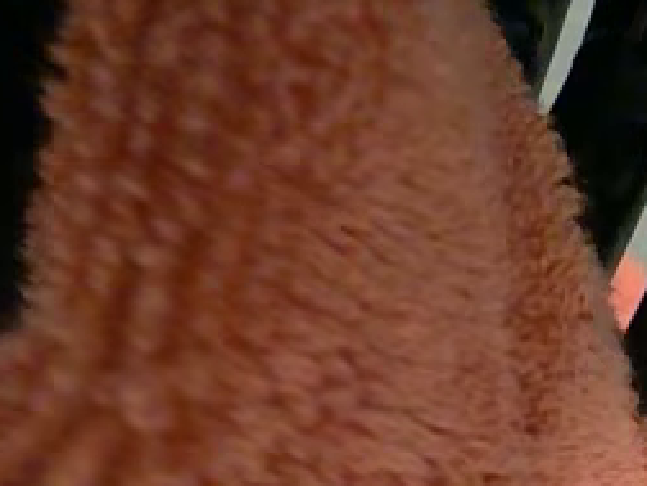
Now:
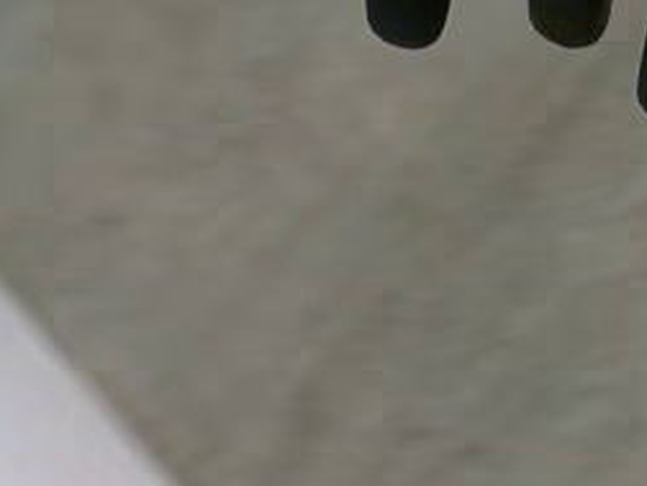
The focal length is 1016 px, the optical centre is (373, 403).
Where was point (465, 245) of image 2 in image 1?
out of view
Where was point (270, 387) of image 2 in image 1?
out of view
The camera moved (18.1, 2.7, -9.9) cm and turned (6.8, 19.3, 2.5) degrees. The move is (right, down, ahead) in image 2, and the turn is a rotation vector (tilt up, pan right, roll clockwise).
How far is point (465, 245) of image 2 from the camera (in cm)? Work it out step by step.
In image 1: out of view, so can't triangulate
Estimated depth ~ 67.9 cm
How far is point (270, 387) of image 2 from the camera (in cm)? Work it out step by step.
In image 1: out of view, so can't triangulate
Estimated depth ~ 71.2 cm
